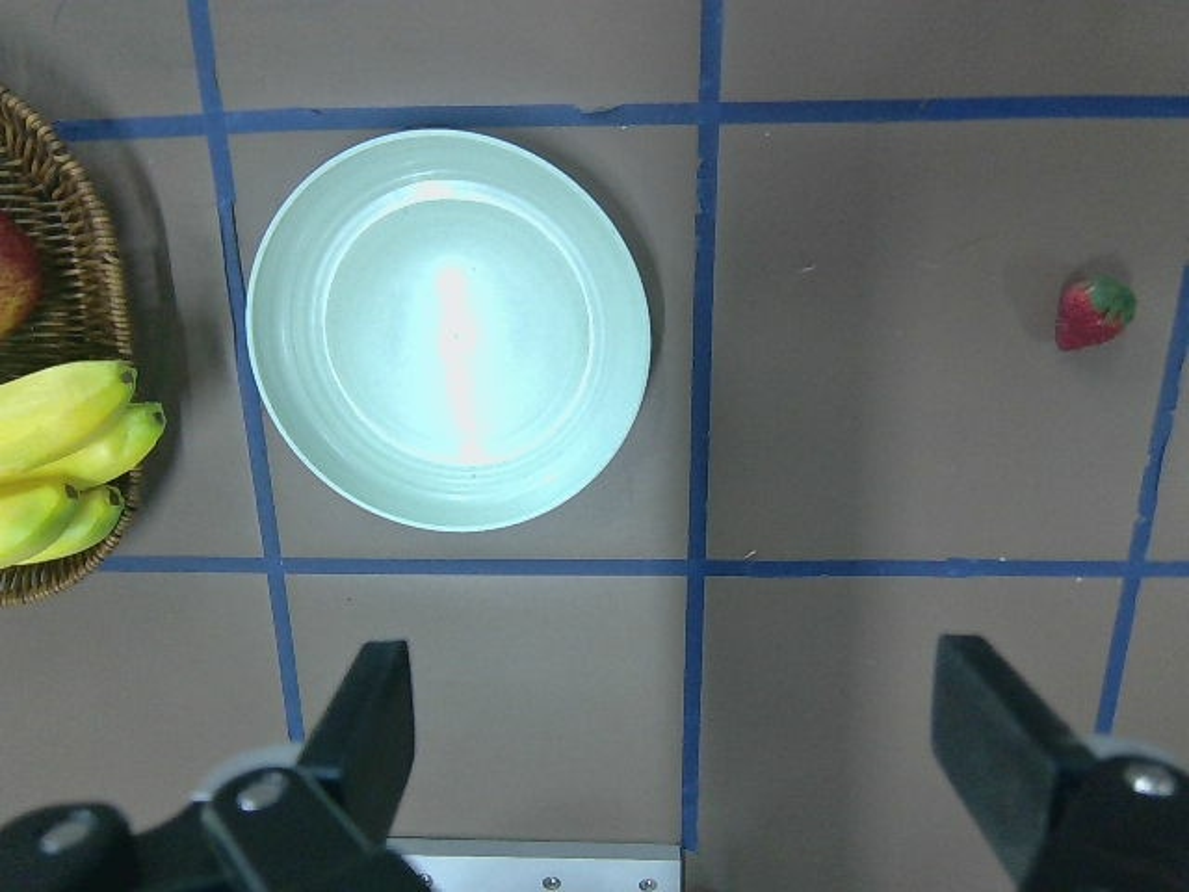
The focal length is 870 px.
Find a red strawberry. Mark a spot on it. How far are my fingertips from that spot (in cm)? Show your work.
Where the fingertips would meet: at (672, 654), depth ≈ 15.9 cm
Red strawberry: at (1097, 311), depth ≈ 40.5 cm
Forward = object depth − fingertip depth = 40.5 − 15.9 = 24.6 cm
Right of the fingertips ≈ 21.6 cm
Down from the fingertips ≈ -10.0 cm
Total distance = √(forward² + right² + down²) = √(24.6² + 21.6² + (-10.0)²) = 34.2 cm
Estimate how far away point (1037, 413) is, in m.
0.450
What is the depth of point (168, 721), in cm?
53.0
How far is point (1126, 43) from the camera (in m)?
0.396
